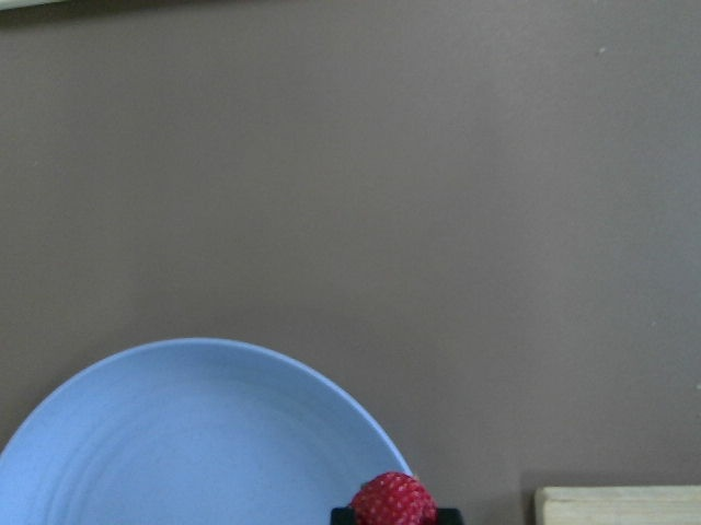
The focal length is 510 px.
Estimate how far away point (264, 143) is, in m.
0.282
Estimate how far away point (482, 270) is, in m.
0.260
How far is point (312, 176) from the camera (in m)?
0.277
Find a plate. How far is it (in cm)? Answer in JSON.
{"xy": [197, 439], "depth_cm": 26.1}
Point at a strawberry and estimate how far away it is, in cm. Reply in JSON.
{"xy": [392, 500], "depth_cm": 14.3}
